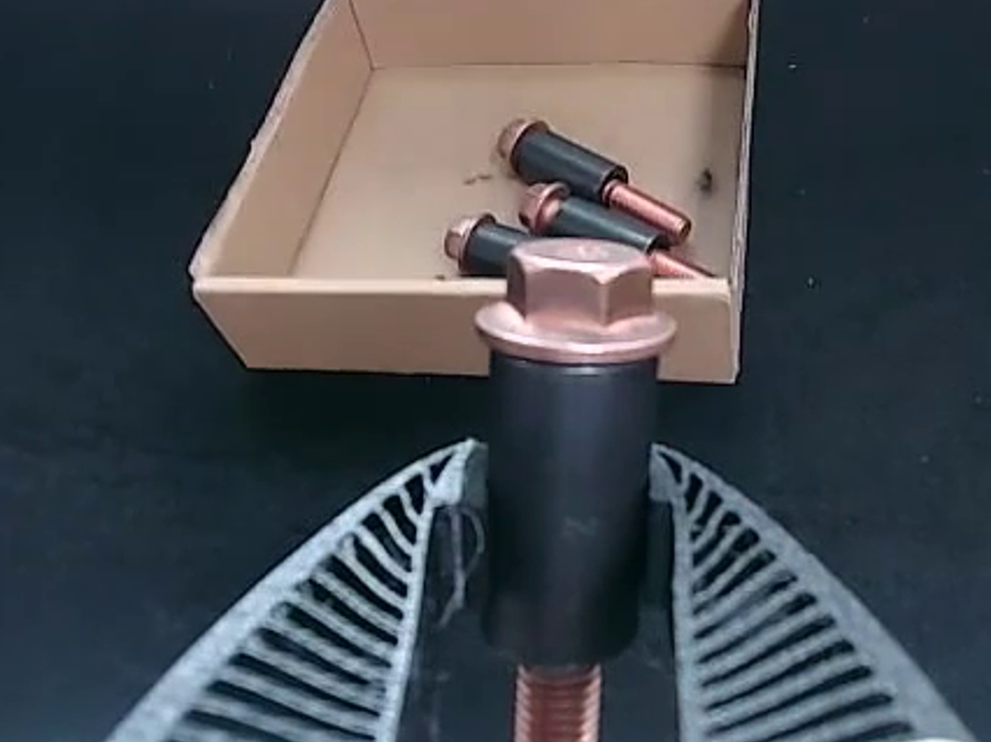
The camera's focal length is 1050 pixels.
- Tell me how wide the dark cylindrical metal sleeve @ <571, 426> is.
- 1.8 centimeters
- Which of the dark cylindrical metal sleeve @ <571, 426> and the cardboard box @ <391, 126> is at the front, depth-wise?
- The dark cylindrical metal sleeve
